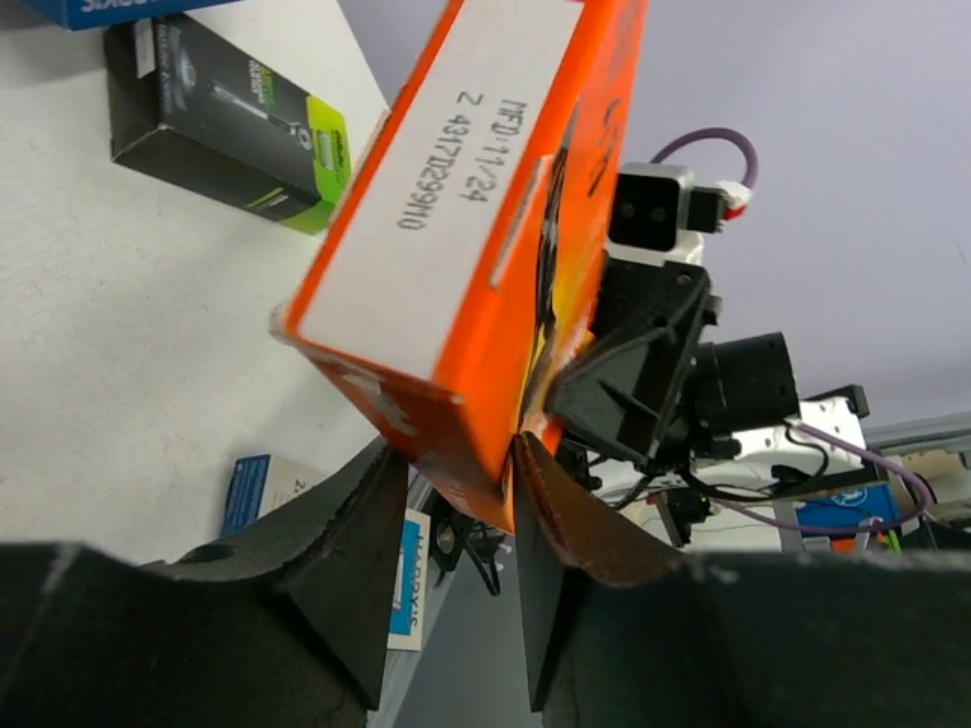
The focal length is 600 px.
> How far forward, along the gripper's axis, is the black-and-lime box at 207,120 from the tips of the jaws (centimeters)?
~28.7 cm
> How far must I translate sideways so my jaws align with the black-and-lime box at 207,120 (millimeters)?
Left 180 mm
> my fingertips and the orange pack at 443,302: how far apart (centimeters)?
~7.3 cm
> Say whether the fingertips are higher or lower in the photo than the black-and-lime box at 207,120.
Lower
